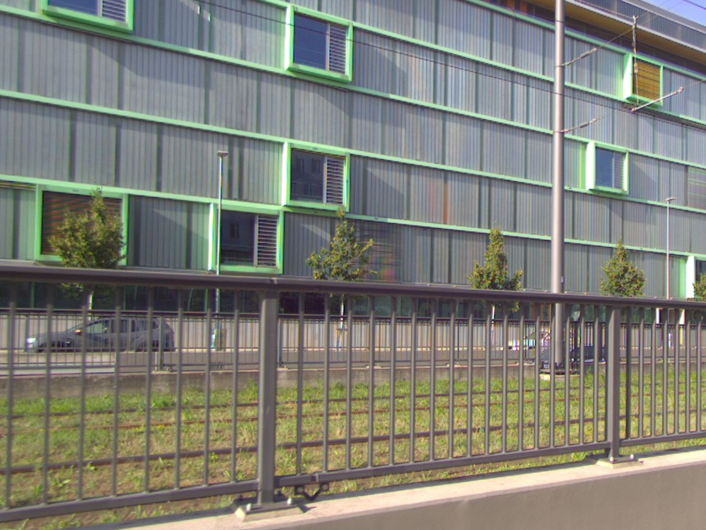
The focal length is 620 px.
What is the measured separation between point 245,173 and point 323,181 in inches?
167

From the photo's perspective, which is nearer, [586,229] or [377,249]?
[377,249]

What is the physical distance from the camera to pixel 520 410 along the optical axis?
8.54m

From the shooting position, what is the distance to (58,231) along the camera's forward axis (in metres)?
30.7

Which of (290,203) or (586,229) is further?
(586,229)

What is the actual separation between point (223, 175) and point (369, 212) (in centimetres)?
835

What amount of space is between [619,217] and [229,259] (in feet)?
95.8

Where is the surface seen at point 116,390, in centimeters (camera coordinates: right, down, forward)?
(-382, 200, 1078)

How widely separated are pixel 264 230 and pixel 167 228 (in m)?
4.66

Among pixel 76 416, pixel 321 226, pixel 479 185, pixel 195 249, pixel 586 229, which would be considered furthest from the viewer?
pixel 586 229

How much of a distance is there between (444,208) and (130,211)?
18.0 meters

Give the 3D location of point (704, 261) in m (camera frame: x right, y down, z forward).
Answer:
(25.91, -0.33, 43.05)

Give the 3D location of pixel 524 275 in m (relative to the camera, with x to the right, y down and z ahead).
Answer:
(11.81, 0.61, 41.74)

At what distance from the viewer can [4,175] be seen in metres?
30.5

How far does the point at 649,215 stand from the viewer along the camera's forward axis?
47.0 metres

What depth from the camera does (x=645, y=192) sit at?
4703cm

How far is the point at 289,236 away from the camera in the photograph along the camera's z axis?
1395 inches

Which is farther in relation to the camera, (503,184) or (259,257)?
(503,184)

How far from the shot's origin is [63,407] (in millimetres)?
8770

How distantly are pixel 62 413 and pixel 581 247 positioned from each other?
4112cm

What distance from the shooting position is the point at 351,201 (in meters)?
37.0

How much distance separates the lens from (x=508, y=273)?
34.5 metres

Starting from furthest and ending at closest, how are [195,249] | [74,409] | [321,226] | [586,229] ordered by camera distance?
[586,229]
[321,226]
[195,249]
[74,409]
